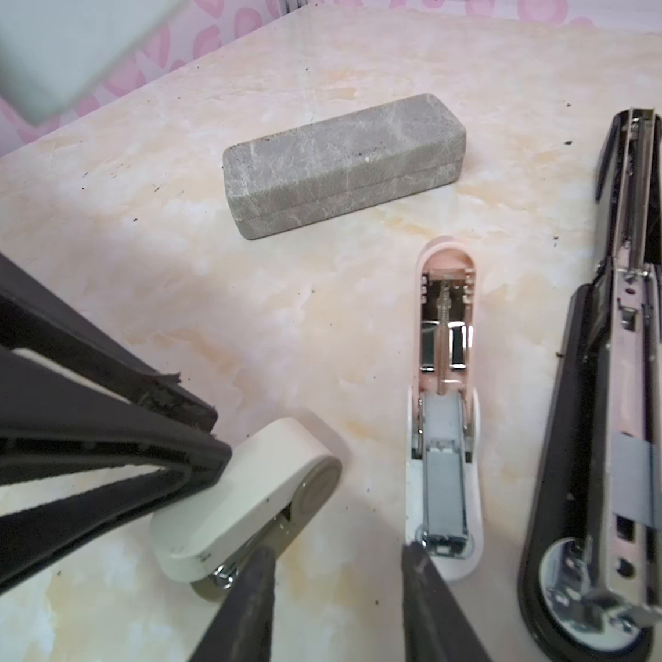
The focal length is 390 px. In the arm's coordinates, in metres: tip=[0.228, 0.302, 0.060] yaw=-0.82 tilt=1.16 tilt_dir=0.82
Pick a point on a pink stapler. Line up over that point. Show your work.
Pink stapler: pixel (444, 452)
Spot straight below the gripper: (356, 602)
Error right in the image ~ 0.037 m
Error up in the image ~ 0.041 m
Image right, in the arm's axes = (cos(yaw), sin(yaw)) = (cos(-0.82), sin(-0.82)) = (0.682, -0.731)
Image up, in the arm's axes = (-sin(yaw), cos(yaw)) = (0.731, 0.682)
Move = error right * image right + error up * image up = 0.037 * (0.682, -0.731) + 0.041 * (0.731, 0.682) = (0.055, 0.001) m
Goal = tip + move = (0.228, 0.302) + (0.055, 0.001) = (0.283, 0.303) m
Length of the move = sqrt(0.055**2 + 0.001**2) = 0.055 m
Already lined up (within 0.02 m)? 0.055 >= 0.02, so no
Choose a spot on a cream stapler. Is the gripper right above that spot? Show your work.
Cream stapler: pixel (257, 494)
Spot straight below the gripper: (356, 602)
Error right in the image ~ -0.026 m
Error up in the image ~ 0.023 m
Image right, in the arm's axes = (cos(yaw), sin(yaw)) = (cos(-0.82), sin(-0.82)) = (0.682, -0.731)
Image up, in the arm's axes = (-sin(yaw), cos(yaw)) = (0.731, 0.682)
Move = error right * image right + error up * image up = -0.026 * (0.682, -0.731) + 0.023 * (0.731, 0.682) = (-0.001, 0.035) m
Goal = tip + move = (0.228, 0.302) + (-0.001, 0.035) = (0.227, 0.337) m
Length of the move = sqrt((-0.001)**2 + 0.035**2) = 0.035 m
Lined up (within 0.02 m)? 0.035 >= 0.02, so no
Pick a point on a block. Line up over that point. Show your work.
Block: pixel (341, 165)
Spot straight below the gripper: (356, 602)
Error right in the image ~ 0.004 m
Error up in the image ~ 0.215 m
Image right, in the arm's axes = (cos(yaw), sin(yaw)) = (cos(-0.82), sin(-0.82)) = (0.682, -0.731)
Image up, in the arm's axes = (-sin(yaw), cos(yaw)) = (0.731, 0.682)
Move = error right * image right + error up * image up = 0.004 * (0.682, -0.731) + 0.215 * (0.731, 0.682) = (0.160, 0.144) m
Goal = tip + move = (0.228, 0.302) + (0.160, 0.144) = (0.388, 0.446) m
Length of the move = sqrt(0.160**2 + 0.144**2) = 0.215 m
Already lined up (within 0.02 m)? 0.215 >= 0.02, so no
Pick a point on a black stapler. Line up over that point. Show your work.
Black stapler: pixel (626, 416)
Spot straight below the gripper: (356, 602)
Error right in the image ~ 0.098 m
Error up in the image ~ 0.044 m
Image right, in the arm's axes = (cos(yaw), sin(yaw)) = (cos(-0.82), sin(-0.82)) = (0.682, -0.731)
Image up, in the arm's axes = (-sin(yaw), cos(yaw)) = (0.731, 0.682)
Move = error right * image right + error up * image up = 0.098 * (0.682, -0.731) + 0.044 * (0.731, 0.682) = (0.099, -0.042) m
Goal = tip + move = (0.228, 0.302) + (0.099, -0.042) = (0.327, 0.260) m
Length of the move = sqrt(0.099**2 + (-0.042)**2) = 0.108 m
Already lined up (within 0.02 m)? 0.108 >= 0.02, so no
